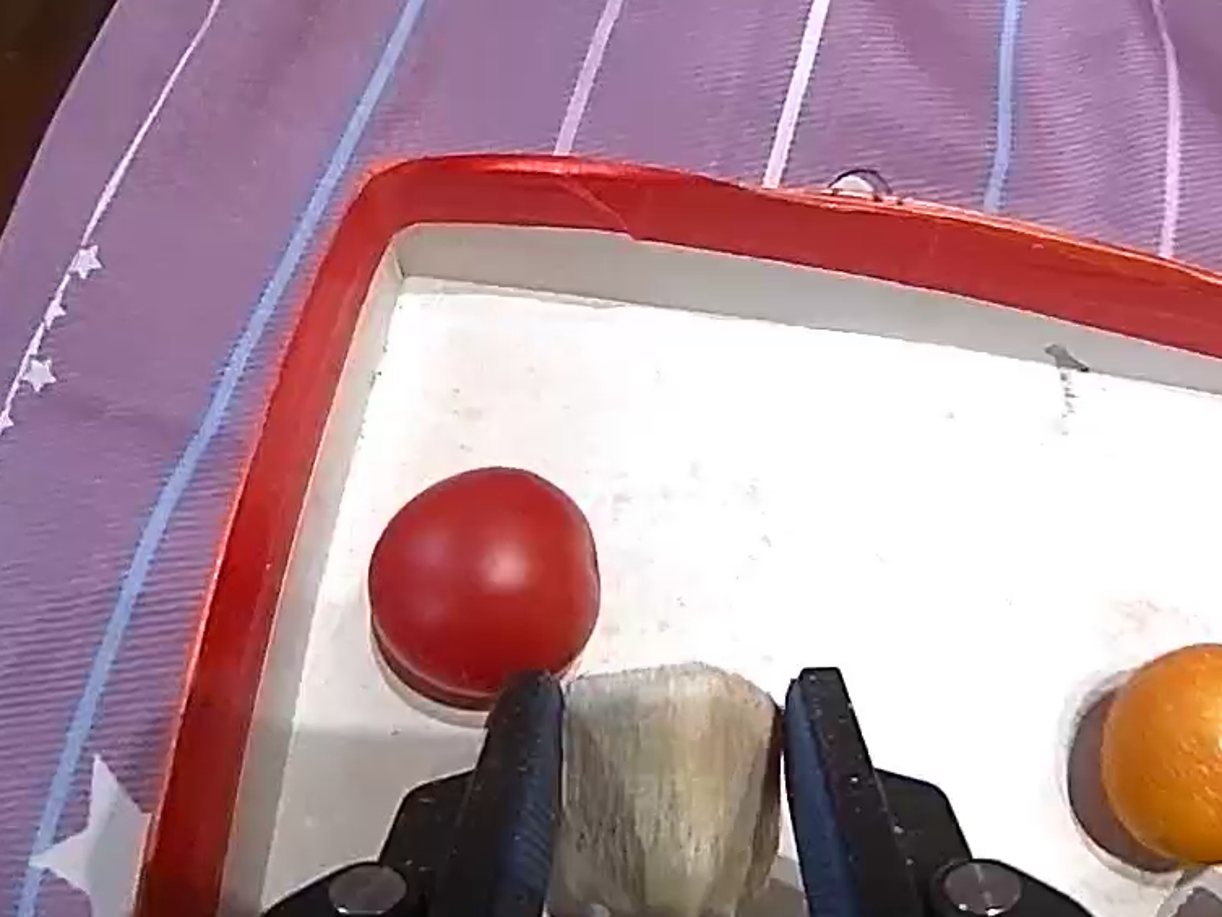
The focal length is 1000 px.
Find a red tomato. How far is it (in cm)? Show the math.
Pixel: (484, 580)
Opposite edges: (373, 639), (592, 532)
Apparent size = sqrt((592 - 373)**2 + (639 - 532)**2) = 244 px
True size ~ 3.4 cm
Distance from the camera = focal length * true size / apparent size = 1000 * 3.4 / 244 = 13.9 cm
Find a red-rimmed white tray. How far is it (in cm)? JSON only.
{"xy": [854, 231], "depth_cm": 16.2}
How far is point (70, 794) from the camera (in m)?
0.13
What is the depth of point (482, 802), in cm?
9.3
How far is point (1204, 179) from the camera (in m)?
0.20
